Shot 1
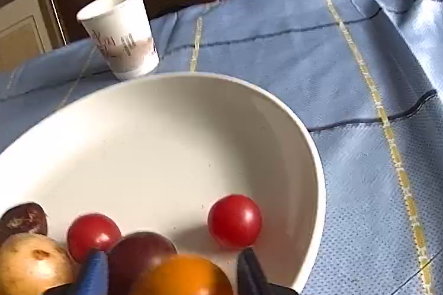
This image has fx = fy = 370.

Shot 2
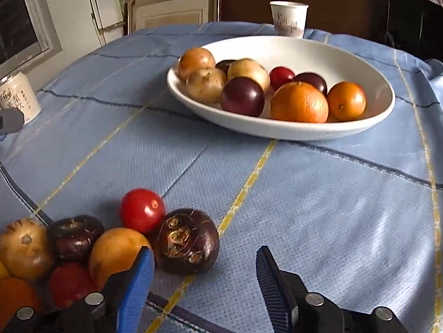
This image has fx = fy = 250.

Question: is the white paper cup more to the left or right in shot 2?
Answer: right

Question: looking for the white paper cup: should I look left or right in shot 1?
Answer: left

